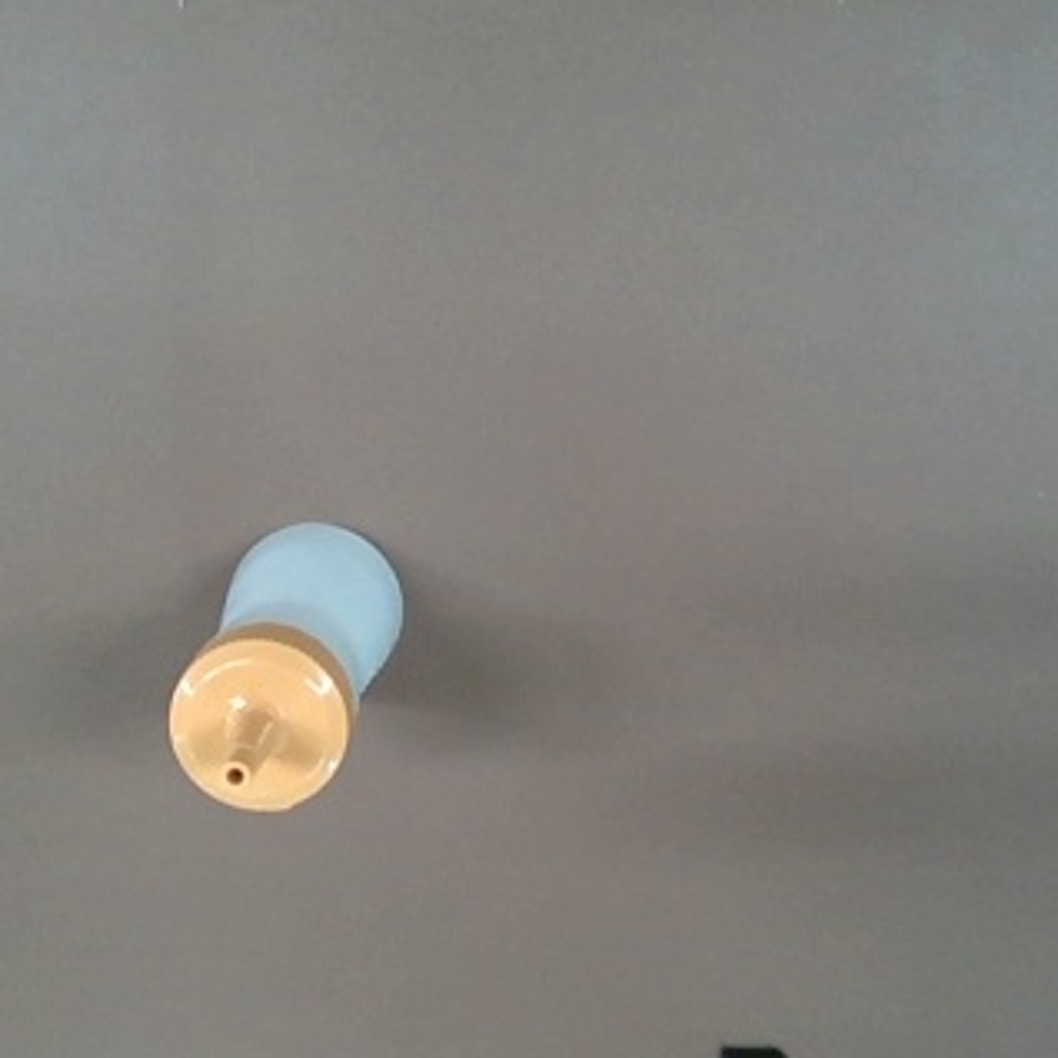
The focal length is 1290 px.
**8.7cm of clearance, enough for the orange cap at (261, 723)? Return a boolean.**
True

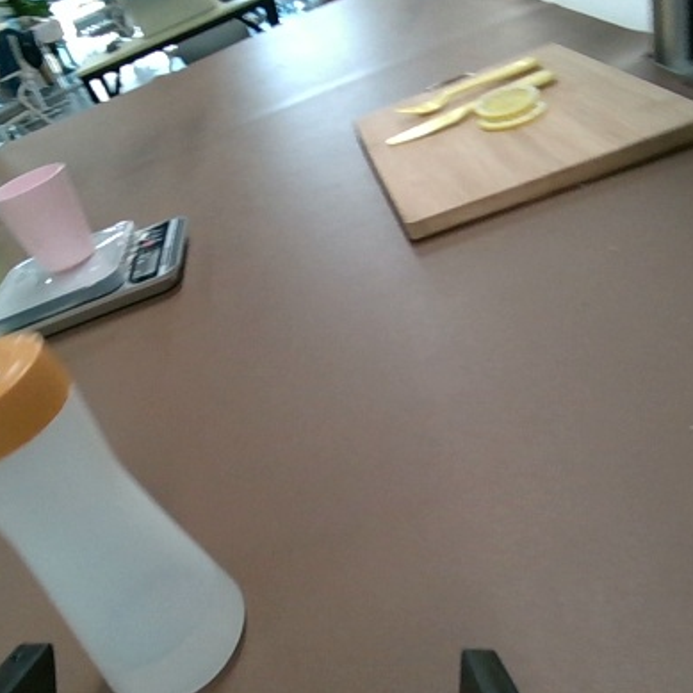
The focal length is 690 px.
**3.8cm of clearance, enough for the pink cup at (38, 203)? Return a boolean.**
False

